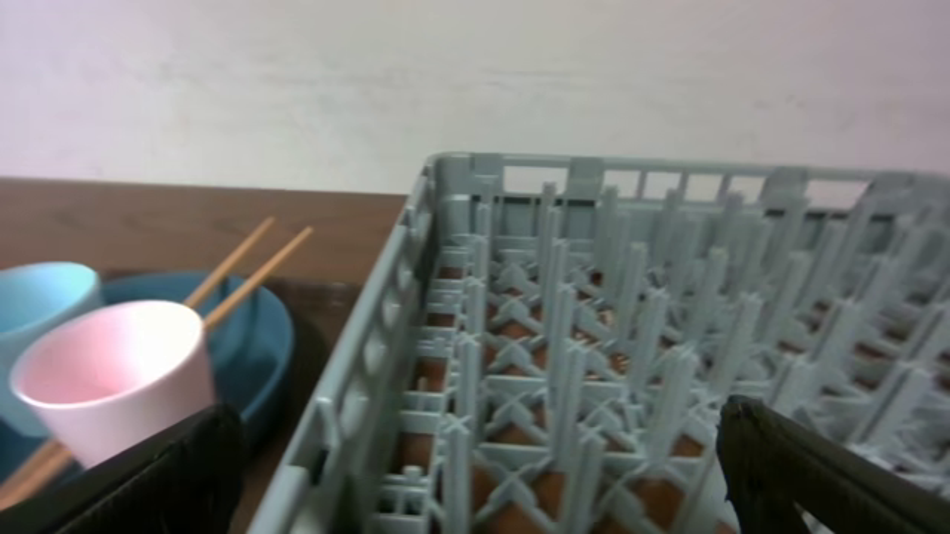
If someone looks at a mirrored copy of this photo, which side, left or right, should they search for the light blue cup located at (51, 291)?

right

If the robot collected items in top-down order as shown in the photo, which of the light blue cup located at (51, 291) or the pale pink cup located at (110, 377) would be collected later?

the pale pink cup

